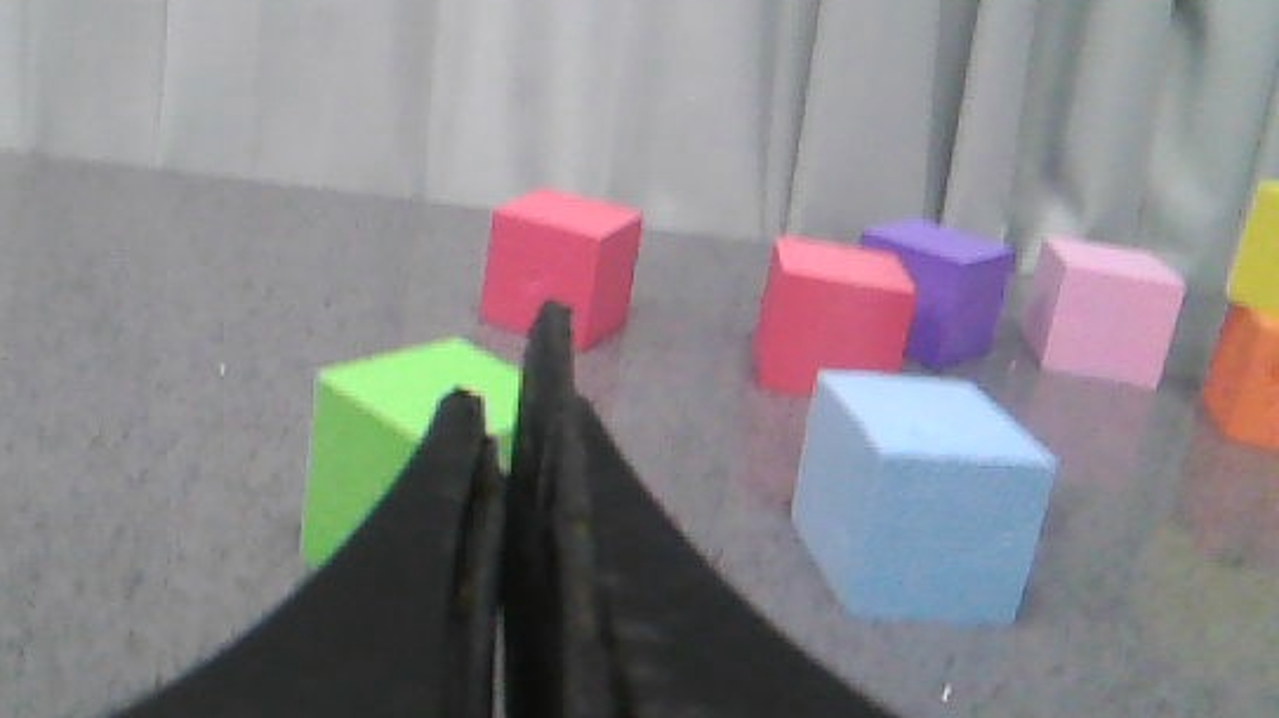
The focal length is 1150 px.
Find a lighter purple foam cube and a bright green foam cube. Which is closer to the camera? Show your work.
Lighter purple foam cube: pixel (962, 271), depth ≈ 60.0 cm
Bright green foam cube: pixel (375, 406), depth ≈ 34.0 cm
Depths: 34.0 < 60.0
Answer: bright green foam cube
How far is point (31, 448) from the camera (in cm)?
41.5
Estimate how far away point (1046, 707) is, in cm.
34.7
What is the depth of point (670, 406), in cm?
52.4
